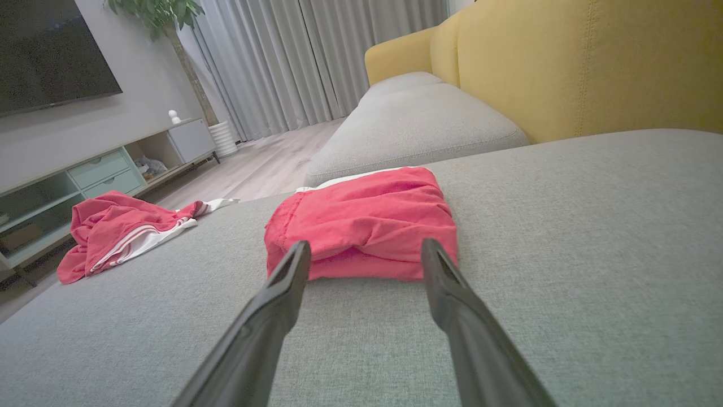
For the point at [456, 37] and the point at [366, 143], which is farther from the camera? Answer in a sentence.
Between the point at [366, 143] and the point at [456, 37], the one that lies farther from the camera is the point at [456, 37].

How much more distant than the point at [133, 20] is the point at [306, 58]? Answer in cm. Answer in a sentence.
Depth-wise, the point at [306, 58] exceeds the point at [133, 20] by 80.4 cm.

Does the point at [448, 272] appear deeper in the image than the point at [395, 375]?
no

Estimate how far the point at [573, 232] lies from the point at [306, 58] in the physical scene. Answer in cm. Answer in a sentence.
The direct distance between the point at [306, 58] and the point at [573, 232] works out to 380.0 cm.

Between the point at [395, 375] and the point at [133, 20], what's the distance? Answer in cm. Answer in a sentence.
Measured in 3D, the distance from the point at [395, 375] to the point at [133, 20] is 382.4 cm.

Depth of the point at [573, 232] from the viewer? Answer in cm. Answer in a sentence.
The distance between the lens and the point at [573, 232] is 22.4 cm.

